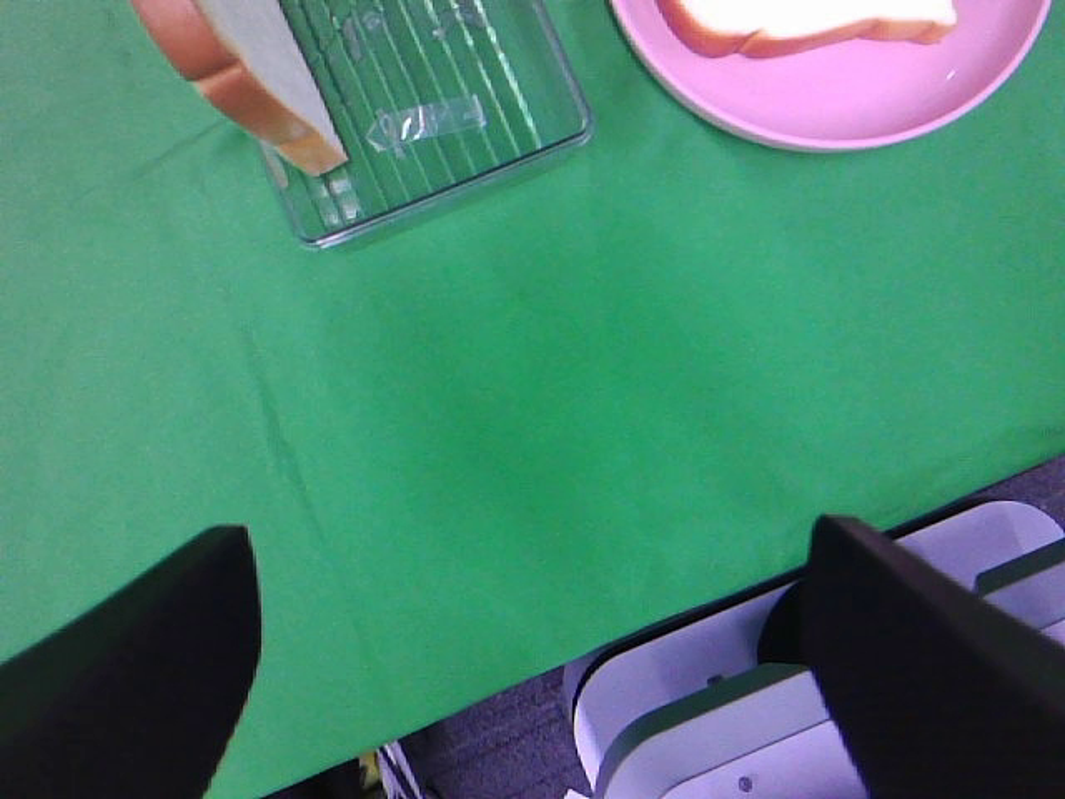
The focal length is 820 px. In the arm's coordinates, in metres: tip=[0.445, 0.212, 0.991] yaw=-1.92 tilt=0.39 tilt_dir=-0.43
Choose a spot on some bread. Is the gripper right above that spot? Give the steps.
Bread: pixel (759, 29)
Spot straight below the gripper: (498, 447)
Gap right in the picture ≈ 0.115 m
Gap up in the picture ≈ 0.191 m
Picture right, in the arm's axes = (cos(yaw), sin(yaw)) = (cos(-1.92), sin(-1.92)) = (-0.342, -0.940)
Picture up, in the arm's axes = (-sin(yaw), cos(yaw)) = (0.940, -0.342)
Move = gap right × picture right + gap up × picture up = 0.115 × (-0.342, -0.940) + 0.191 × (0.940, -0.342) = (0.140, -0.173) m
New position = tip + move = (0.445, 0.212) + (0.140, -0.173) = (0.585, 0.039) m
Length of the move = √(0.140² + (-0.173)²) = 0.223 m
Lined up (within 0.02 m)? 0.223 ≥ 0.02, so no
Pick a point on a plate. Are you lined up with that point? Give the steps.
Plate: pixel (852, 95)
Spot straight below the gripper: (498, 447)
Gap right in the picture ≈ 0.165 m
Gap up in the picture ≈ 0.169 m
Picture right, in the arm's axes = (cos(yaw), sin(yaw)) = (cos(-1.92), sin(-1.92)) = (-0.342, -0.940)
Picture up, in the arm's axes = (-sin(yaw), cos(yaw)) = (0.940, -0.342)
Move = gap right × picture right + gap up × picture up = 0.165 × (-0.342, -0.940) + 0.169 × (0.940, -0.342) = (0.102, -0.213) m
New position = tip + move = (0.445, 0.212) + (0.102, -0.213) = (0.547, -0.001) m
Length of the move = √(0.102² + (-0.213)²) = 0.236 m
Lined up (within 0.02 m)? 0.236 ≥ 0.02, so no
